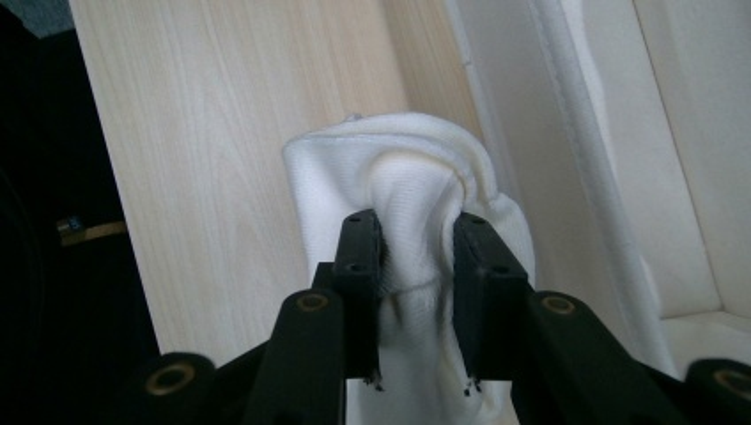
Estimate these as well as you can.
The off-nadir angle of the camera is 3°.
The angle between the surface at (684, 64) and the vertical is 4°.
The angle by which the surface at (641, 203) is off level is 3°.
